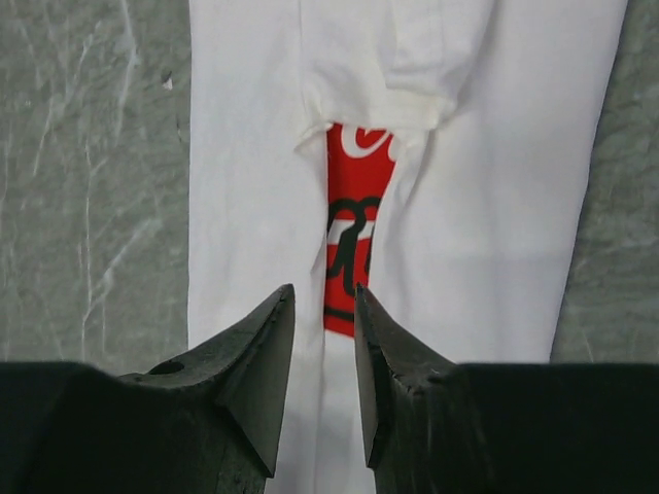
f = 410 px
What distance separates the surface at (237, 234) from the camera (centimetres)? roughly 30.0 centimetres
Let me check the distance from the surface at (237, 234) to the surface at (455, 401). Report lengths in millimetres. roughly 282 millimetres
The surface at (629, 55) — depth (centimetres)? roughly 19.2 centimetres
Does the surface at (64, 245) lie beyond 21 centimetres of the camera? yes
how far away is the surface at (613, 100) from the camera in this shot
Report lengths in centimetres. roughly 19.7 centimetres
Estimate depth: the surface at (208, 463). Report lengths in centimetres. roughly 6.1 centimetres
